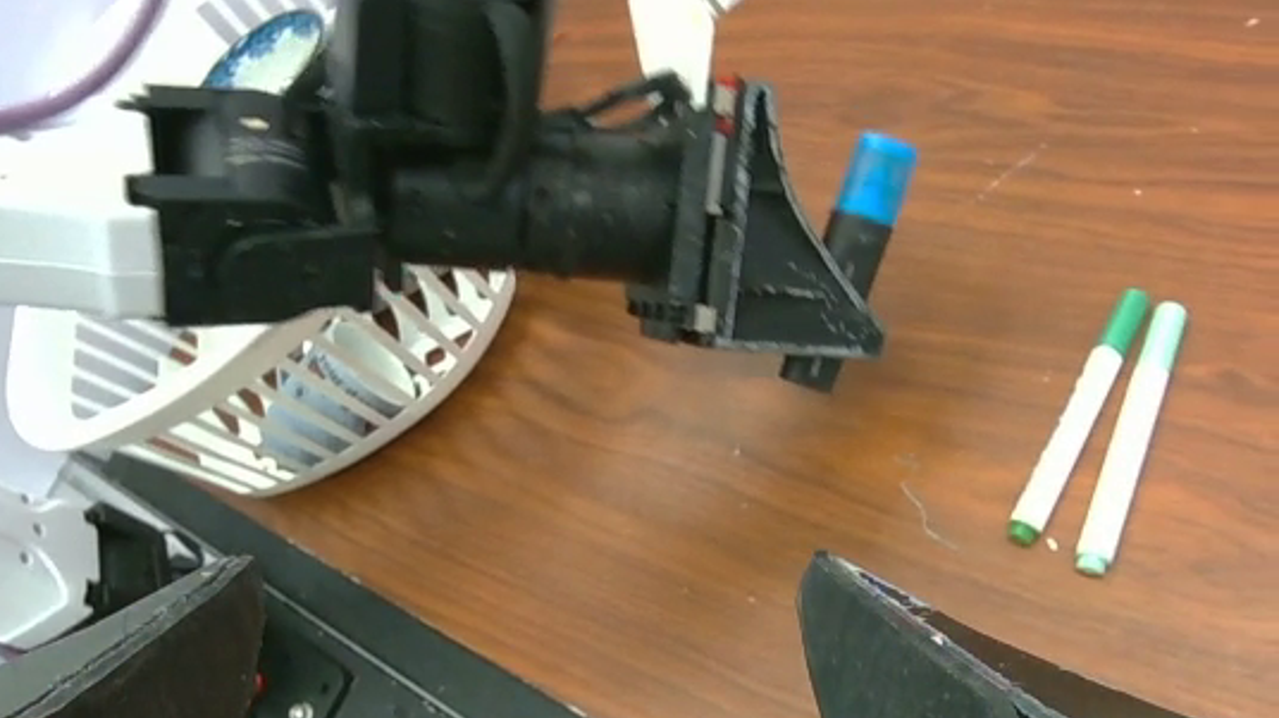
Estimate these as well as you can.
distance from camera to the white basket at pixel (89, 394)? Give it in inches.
24.0 in.

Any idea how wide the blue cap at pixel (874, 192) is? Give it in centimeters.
2.5 cm.

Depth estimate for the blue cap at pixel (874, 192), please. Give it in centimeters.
37.8 cm.

